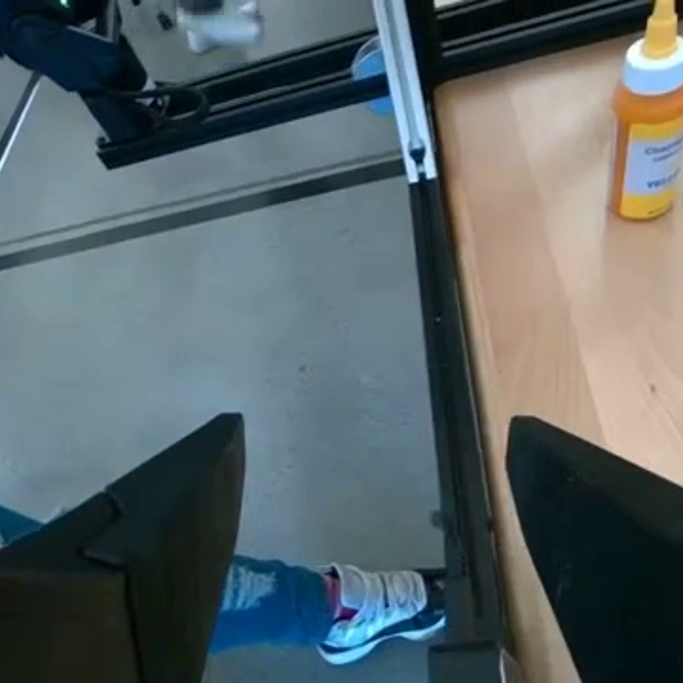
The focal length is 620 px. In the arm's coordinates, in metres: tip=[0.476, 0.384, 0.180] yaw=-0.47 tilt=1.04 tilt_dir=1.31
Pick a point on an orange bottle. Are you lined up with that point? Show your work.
Orange bottle: at (647, 124)
Spot straight below the gripper: (503, 643)
Offset right in the picture ~ 0.111 m
Offset up in the picture ~ 0.211 m
Picture right, in the arm's axes = (cos(yaw), sin(yaw)) = (cos(-0.47), sin(-0.47)) = (0.892, -0.453)
Picture up, in the arm's axes = (-sin(yaw), cos(yaw)) = (0.453, 0.892)
Move = offset right * picture right + offset up * picture up = 0.111 * (0.892, -0.453) + 0.211 * (0.453, 0.892) = (0.195, 0.138) m
Target = tip + move = (0.476, 0.384) + (0.195, 0.138) = (0.671, 0.522) m
Distance to move = sqrt(0.195**2 + 0.138**2) = 0.239 m
Lined up (within 0.02 m)? 0.239 >= 0.02, so no
